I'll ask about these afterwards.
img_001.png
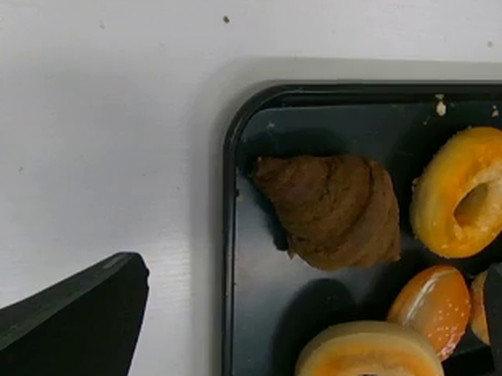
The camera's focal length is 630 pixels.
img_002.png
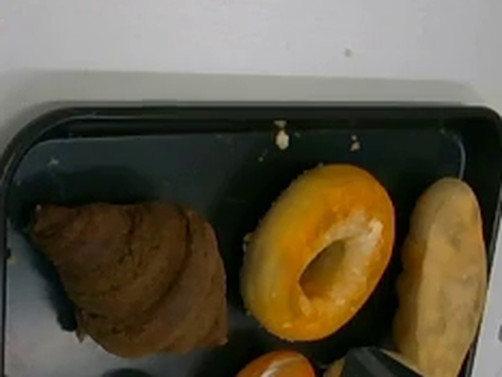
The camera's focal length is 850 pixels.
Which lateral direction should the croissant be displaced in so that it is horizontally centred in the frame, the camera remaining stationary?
right
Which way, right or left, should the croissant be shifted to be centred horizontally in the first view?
left
